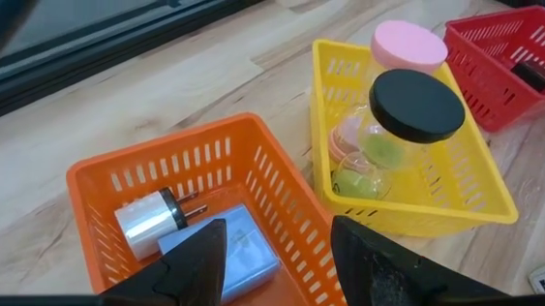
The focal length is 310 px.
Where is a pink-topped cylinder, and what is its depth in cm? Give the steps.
Pixel: (409, 44)
Edge pixels: (372, 41), (447, 51)
Apparent span = sqrt((447 - 372)^2 + (51 - 41)^2) = 76 px
Physical span: about 4.4 cm
Distance from the camera = focal length * physical span / apparent span = 310 * 4.4 / 76 = 17.9 cm
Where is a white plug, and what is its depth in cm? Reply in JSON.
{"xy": [149, 218], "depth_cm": 17.7}
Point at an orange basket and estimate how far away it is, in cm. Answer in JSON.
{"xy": [105, 179], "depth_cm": 17.4}
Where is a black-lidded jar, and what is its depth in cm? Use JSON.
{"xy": [417, 107], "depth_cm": 15.1}
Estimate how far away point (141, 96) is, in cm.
27.5
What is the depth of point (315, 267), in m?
0.177
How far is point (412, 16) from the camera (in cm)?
41.6
